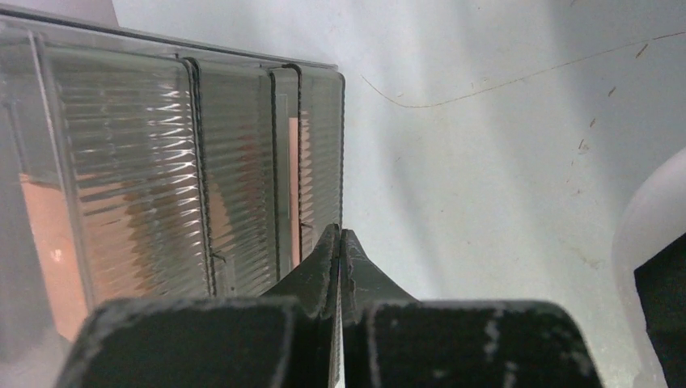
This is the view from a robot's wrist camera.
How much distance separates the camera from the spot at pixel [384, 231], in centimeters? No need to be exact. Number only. 24
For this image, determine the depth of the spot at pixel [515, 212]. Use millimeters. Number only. 196
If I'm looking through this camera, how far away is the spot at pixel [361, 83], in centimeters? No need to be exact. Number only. 22
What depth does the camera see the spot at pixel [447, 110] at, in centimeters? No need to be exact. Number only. 20
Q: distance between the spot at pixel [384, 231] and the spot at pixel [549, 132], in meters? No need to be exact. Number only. 0.11
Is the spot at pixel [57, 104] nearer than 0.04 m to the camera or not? No
